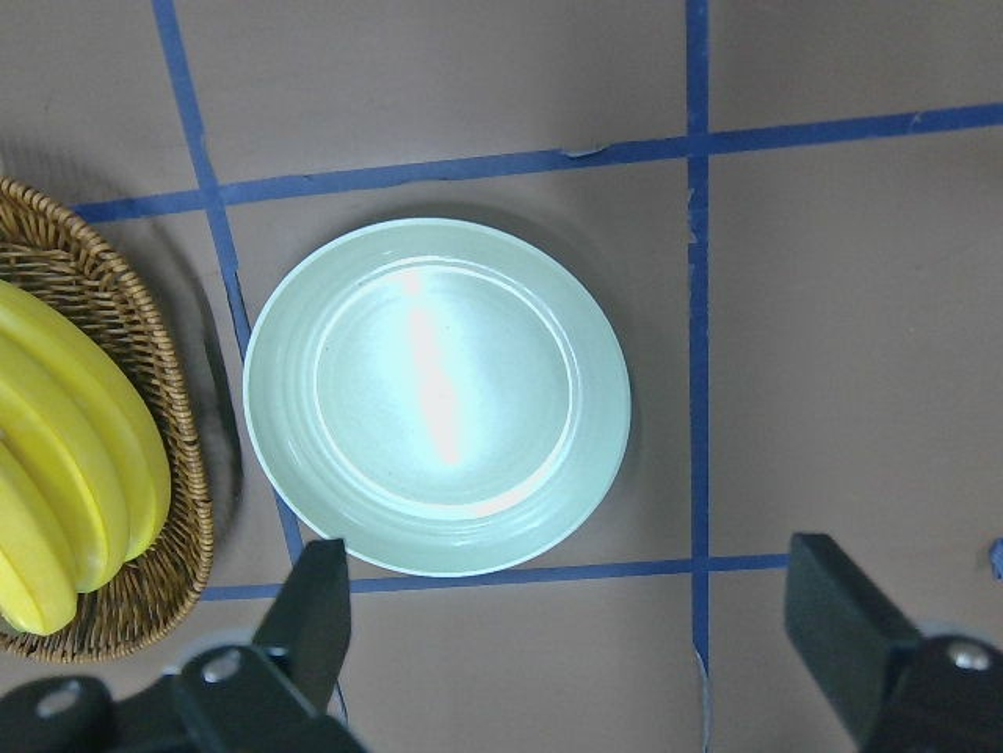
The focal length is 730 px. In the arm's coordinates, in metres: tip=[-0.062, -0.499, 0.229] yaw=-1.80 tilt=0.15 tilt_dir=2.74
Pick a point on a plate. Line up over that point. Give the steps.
Plate: at (436, 391)
Where the gripper would land: (557, 303)
Offset right in the picture ≈ -0.063 m
Offset up in the picture ≈ -0.051 m
Picture right, in the arm's axes = (cos(yaw), sin(yaw)) = (cos(-1.80), sin(-1.80)) = (-0.227, -0.974)
Picture up, in the arm's axes = (-sin(yaw), cos(yaw)) = (0.974, -0.227)
Move = offset right * picture right + offset up * picture up = -0.063 * (-0.227, -0.974) + (-0.051) * (0.974, -0.227) = (-0.035, 0.073) m
Goal = tip + move = (-0.062, -0.499) + (-0.035, 0.073) = (-0.097, -0.426) m
Length of the move = sqrt((-0.035)^2 + 0.073^2) = 0.081 m
Lined up before moving (within 0.02 m)? 0.081 >= 0.02, so no
